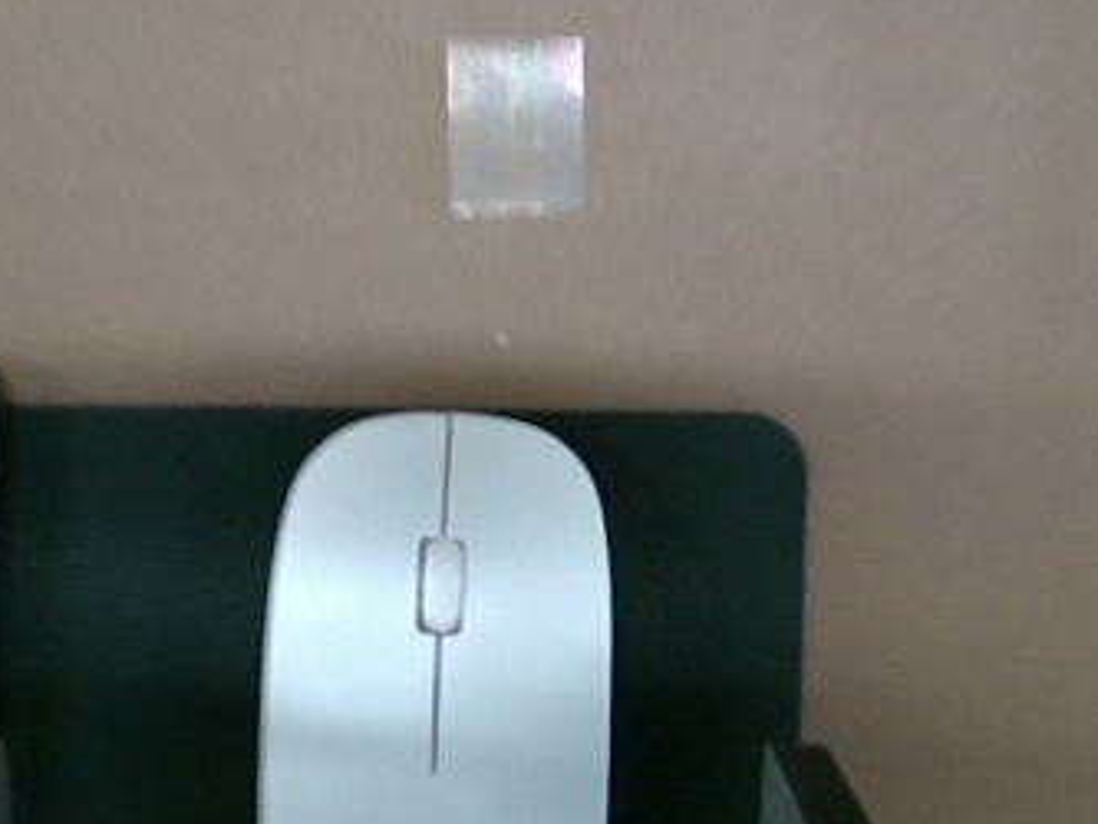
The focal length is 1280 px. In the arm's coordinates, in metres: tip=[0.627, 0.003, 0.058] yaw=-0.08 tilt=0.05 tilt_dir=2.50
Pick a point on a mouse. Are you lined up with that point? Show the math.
Mouse: pixel (440, 575)
Spot straight below the gripper: (416, 663)
Offset right in the picture ≈ 0.004 m
Offset up in the picture ≈ 0.013 m
Picture right, in the arm's axes = (cos(yaw), sin(yaw)) = (cos(-0.08), sin(-0.08)) = (0.997, -0.080)
Picture up, in the arm's axes = (-sin(yaw), cos(yaw)) = (0.080, 0.997)
Move = offset right × picture right + offset up × picture up = 0.004 × (0.997, -0.080) + 0.013 × (0.080, 0.997) = (0.005, 0.013) m
Target = tip + move = (0.627, 0.003) + (0.005, 0.013) = (0.632, 0.016) m
Length of the move = √(0.005² + 0.013²) = 0.014 m
Lined up (within 0.02 m)? 0.014 < 0.02, so yes
